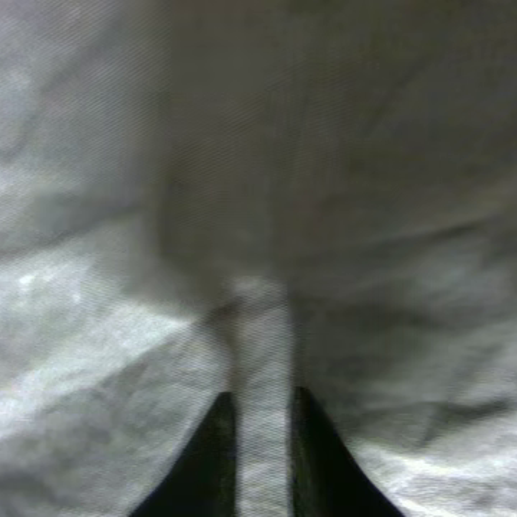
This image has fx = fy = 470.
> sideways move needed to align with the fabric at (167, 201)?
Estimate: 0.8 inches left.
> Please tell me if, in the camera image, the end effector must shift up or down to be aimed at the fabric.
Should be up.
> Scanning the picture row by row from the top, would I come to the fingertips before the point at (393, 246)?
No.
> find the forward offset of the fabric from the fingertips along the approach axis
Estimated 0.8 inches.
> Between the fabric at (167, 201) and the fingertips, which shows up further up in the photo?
In the photo, the fabric at (167, 201) appears further up.
